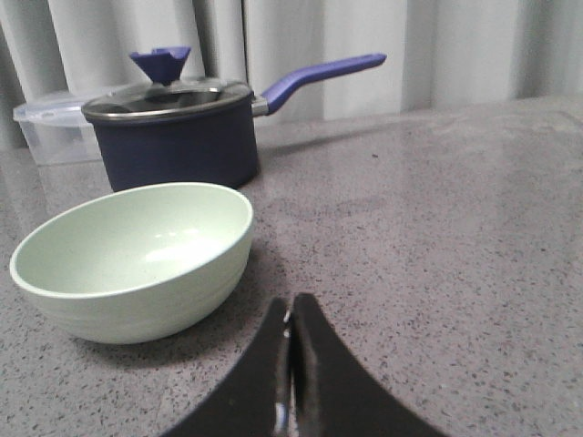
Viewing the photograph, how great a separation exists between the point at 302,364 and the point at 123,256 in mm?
261

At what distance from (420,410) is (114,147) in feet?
1.123

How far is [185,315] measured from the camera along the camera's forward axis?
0.229 m

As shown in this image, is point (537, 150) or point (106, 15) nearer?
point (537, 150)

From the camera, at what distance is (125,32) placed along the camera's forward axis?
2.167ft

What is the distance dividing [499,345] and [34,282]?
0.245m

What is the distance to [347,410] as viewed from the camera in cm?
6.6

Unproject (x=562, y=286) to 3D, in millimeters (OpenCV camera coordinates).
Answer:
(160, 46, 265)

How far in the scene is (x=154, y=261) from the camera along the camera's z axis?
322 millimetres

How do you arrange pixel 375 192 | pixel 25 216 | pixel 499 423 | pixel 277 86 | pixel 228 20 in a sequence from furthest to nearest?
pixel 228 20 → pixel 277 86 → pixel 25 216 → pixel 375 192 → pixel 499 423

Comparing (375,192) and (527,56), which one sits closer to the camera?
(375,192)

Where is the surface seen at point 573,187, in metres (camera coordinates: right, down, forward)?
(0.241, -0.018, 0.384)

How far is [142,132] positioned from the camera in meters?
0.398

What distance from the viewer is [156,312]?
0.217 meters

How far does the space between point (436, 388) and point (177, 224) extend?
0.205 m

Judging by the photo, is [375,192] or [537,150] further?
[537,150]

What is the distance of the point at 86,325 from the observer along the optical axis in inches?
8.53

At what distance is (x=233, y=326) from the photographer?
26.1 centimetres

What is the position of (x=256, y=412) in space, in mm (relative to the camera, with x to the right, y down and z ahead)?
(-5, 30, 66)

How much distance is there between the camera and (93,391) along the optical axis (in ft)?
0.743

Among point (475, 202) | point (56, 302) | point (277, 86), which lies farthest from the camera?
point (277, 86)

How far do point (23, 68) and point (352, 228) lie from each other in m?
0.575

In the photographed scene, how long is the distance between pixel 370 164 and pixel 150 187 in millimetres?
246
